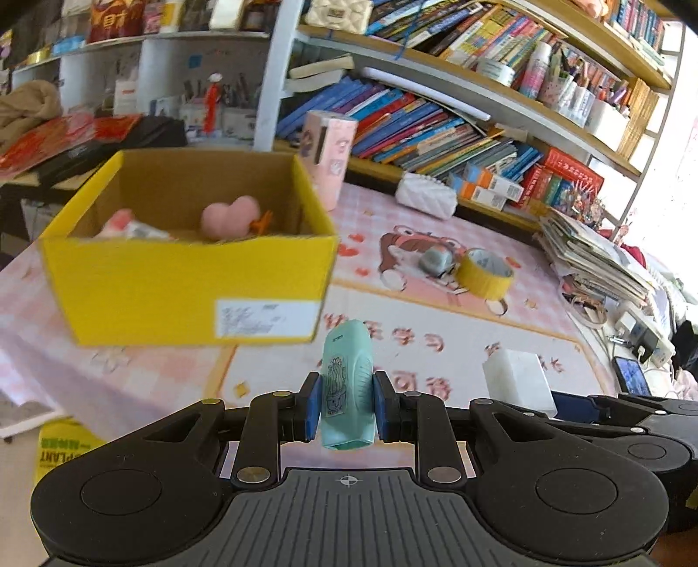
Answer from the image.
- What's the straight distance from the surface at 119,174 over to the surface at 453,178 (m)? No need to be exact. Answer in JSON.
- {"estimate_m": 0.66}
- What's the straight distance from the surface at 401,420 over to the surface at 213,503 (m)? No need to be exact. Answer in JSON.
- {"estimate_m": 0.06}
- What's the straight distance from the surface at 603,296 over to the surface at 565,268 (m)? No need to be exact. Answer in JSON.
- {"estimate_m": 0.12}
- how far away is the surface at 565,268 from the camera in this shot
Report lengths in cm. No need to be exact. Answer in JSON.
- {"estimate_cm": 56}
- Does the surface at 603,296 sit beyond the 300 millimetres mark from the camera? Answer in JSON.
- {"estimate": true}
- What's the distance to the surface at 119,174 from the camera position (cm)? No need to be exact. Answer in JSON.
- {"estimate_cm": 31}
